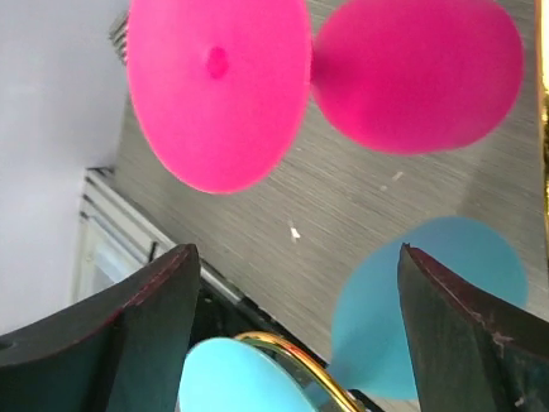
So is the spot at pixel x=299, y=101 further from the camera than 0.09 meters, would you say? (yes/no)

Yes

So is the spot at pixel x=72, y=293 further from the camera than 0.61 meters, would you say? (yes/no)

Yes

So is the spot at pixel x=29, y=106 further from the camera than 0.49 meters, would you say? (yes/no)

Yes

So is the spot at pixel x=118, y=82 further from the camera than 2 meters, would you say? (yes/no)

No

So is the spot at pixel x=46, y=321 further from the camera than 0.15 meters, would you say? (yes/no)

No

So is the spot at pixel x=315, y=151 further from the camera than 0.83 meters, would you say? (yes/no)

No

